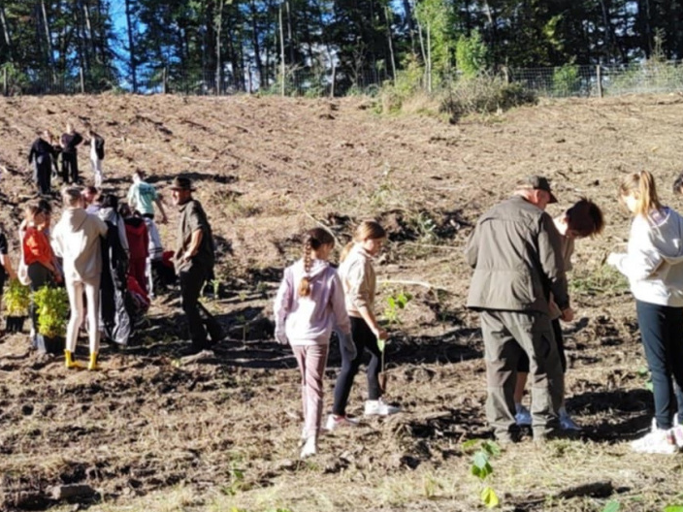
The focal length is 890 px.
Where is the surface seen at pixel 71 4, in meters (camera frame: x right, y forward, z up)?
(-16.92, 55.90, 15.78)

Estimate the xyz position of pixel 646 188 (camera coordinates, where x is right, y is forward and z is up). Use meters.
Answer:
(1.82, 5.24, 0.40)

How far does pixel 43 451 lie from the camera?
658 cm

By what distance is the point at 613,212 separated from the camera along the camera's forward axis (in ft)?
51.0

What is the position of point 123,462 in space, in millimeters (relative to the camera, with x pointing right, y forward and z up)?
(-1481, 6063, -1402)

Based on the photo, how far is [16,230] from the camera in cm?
1562

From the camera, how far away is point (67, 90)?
40909 millimetres

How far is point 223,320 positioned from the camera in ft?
34.5

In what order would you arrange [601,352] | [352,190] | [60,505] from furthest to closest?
[352,190] > [601,352] > [60,505]

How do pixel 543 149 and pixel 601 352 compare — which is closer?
pixel 601 352

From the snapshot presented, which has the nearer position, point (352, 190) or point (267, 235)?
point (267, 235)

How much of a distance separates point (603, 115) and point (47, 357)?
2086 centimetres

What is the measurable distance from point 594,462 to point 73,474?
329 cm

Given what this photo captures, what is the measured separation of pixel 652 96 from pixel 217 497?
28423 mm

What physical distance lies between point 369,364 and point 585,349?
2946 mm

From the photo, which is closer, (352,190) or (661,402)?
(661,402)

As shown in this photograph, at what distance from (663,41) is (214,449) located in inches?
2173

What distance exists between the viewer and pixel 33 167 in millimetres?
18583

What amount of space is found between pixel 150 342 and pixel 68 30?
171ft

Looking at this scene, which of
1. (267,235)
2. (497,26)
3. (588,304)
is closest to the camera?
(588,304)

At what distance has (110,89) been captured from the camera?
148 ft

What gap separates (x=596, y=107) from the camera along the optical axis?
2795cm

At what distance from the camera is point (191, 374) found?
852 cm
